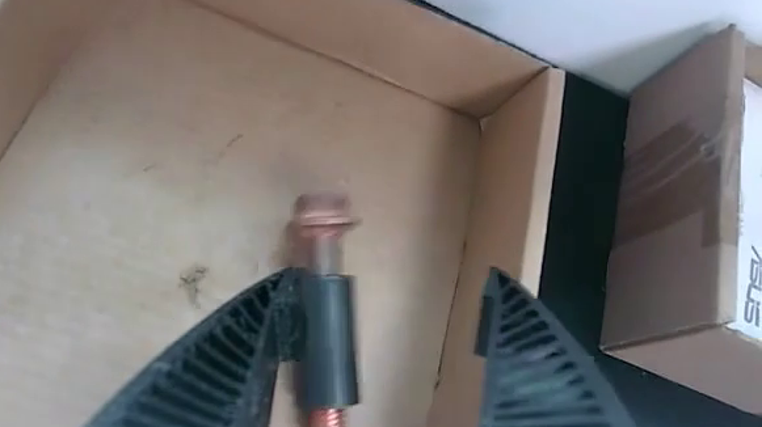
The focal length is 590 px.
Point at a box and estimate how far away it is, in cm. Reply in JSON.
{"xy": [685, 292], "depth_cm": 17.6}
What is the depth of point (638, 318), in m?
0.190
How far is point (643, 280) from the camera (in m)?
0.195
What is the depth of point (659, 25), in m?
0.206
